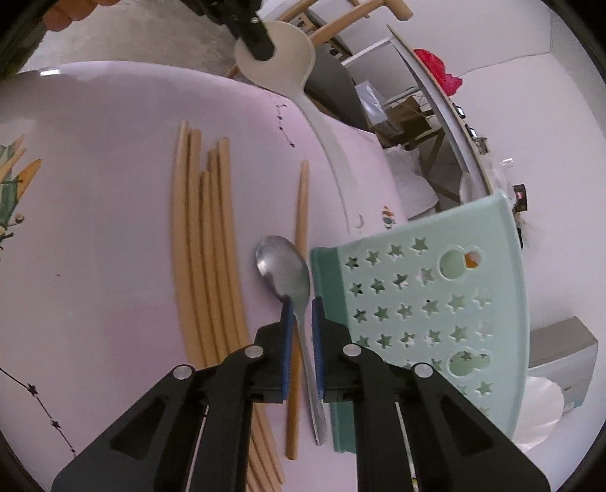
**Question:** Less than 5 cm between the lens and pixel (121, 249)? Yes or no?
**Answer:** no

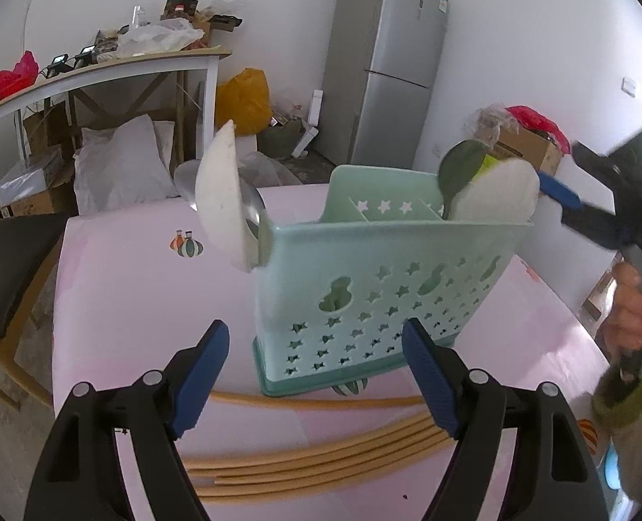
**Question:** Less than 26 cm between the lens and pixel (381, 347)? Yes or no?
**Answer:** yes

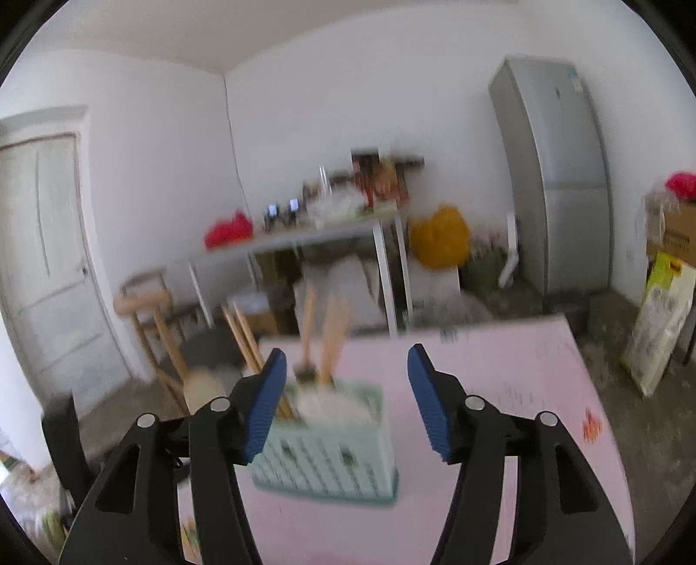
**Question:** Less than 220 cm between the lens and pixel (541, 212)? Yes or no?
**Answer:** yes

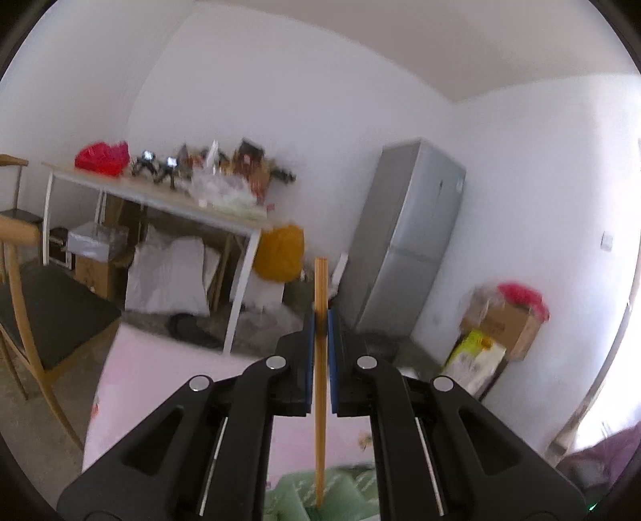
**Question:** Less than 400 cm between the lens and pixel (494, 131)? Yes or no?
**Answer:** yes

